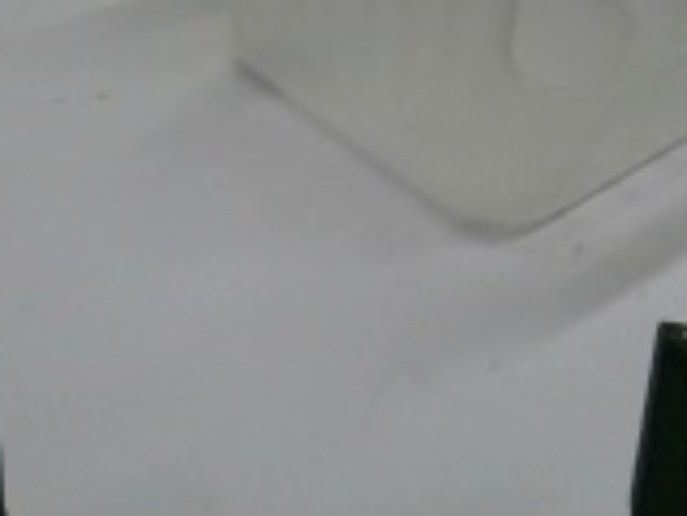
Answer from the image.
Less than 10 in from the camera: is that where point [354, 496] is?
yes
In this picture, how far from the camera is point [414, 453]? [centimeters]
roughly 20.9 cm
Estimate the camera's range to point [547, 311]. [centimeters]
roughly 24.8 cm
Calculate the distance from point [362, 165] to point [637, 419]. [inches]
roughly 4.3 in
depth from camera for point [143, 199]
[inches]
roughly 10.4 in
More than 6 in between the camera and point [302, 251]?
yes
